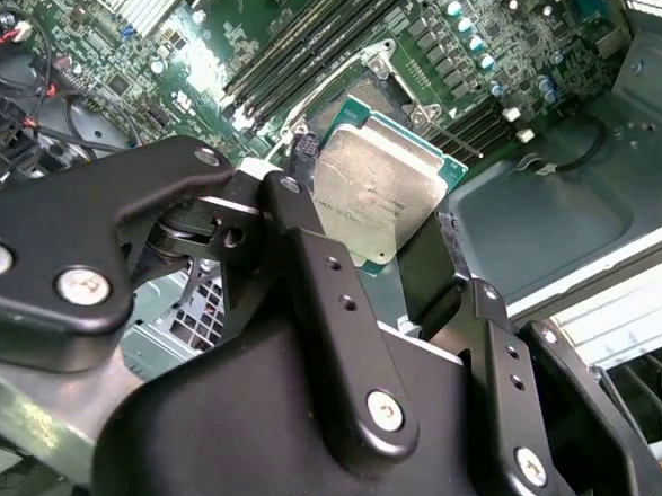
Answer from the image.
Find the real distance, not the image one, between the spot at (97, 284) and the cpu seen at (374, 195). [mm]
98
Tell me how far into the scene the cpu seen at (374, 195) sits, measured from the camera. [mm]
146
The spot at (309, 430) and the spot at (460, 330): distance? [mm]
59
